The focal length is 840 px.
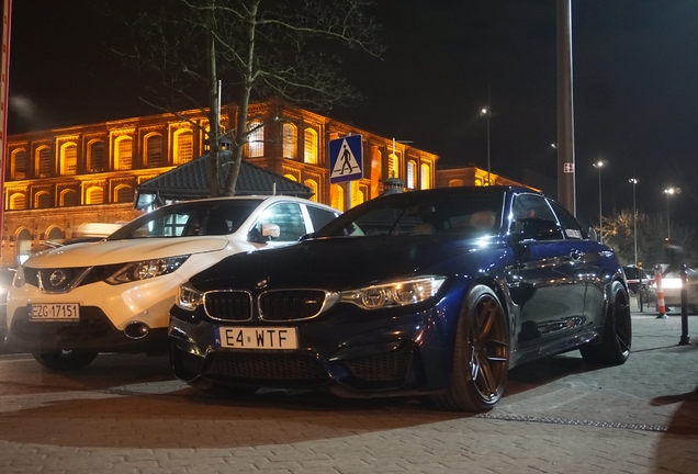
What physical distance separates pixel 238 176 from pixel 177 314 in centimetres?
1660

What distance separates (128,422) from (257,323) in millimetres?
971

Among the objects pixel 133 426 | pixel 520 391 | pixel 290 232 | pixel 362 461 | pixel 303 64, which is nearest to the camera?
pixel 362 461

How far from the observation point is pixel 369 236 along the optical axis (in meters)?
6.18

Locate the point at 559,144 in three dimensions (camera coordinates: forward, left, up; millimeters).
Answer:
(12930, -3247, 1433)

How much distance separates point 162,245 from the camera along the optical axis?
7.05 metres

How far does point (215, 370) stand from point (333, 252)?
1.08 m

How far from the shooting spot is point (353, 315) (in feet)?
16.0

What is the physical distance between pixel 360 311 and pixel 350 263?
426mm

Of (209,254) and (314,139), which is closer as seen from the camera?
(209,254)

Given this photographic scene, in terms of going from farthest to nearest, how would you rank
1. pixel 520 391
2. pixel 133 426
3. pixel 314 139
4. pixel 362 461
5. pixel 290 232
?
pixel 314 139
pixel 290 232
pixel 520 391
pixel 133 426
pixel 362 461

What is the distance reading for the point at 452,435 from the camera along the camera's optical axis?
4629 mm

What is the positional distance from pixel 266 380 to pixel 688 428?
252cm

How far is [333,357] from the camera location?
16.0 ft

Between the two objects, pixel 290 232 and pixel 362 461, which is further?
pixel 290 232

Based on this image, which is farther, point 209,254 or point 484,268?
point 209,254

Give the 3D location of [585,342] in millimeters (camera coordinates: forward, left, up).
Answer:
(7039, -1989, -891)

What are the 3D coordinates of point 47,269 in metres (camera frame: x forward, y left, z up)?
(6.88, 2.48, -0.27)

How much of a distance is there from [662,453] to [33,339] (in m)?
4.91

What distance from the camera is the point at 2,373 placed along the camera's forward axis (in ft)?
24.8

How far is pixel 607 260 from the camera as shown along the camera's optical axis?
788 centimetres

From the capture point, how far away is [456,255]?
17.4 feet

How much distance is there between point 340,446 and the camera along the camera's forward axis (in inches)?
172
